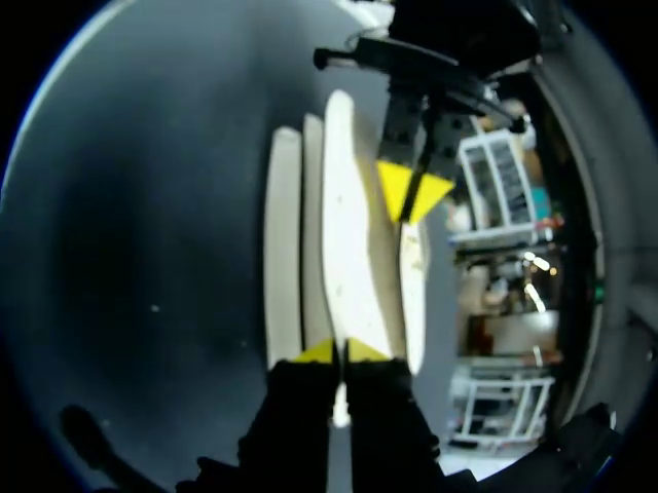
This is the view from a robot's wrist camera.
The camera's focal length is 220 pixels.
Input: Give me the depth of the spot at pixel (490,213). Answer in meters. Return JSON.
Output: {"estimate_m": 2.240}
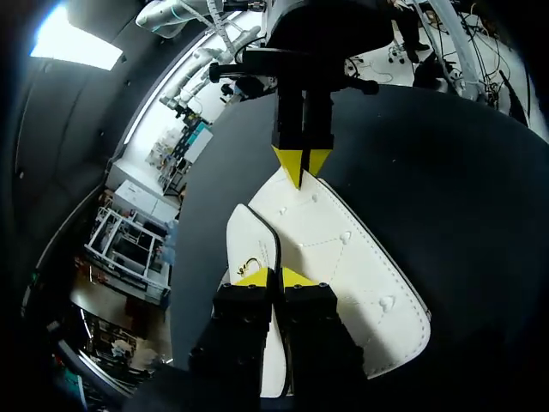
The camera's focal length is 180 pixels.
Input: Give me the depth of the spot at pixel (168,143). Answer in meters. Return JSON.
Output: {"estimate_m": 4.947}
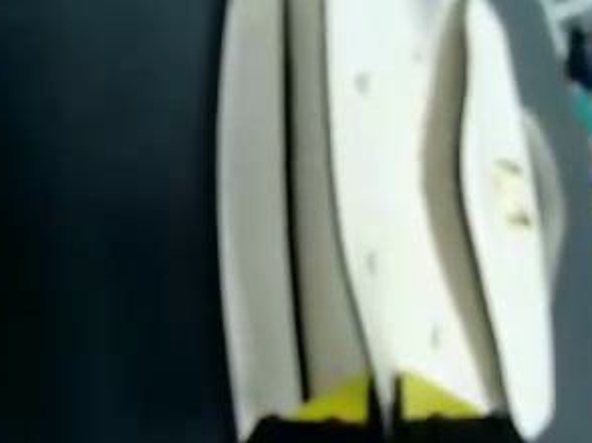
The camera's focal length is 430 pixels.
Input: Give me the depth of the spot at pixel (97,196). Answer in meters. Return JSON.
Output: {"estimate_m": 0.117}
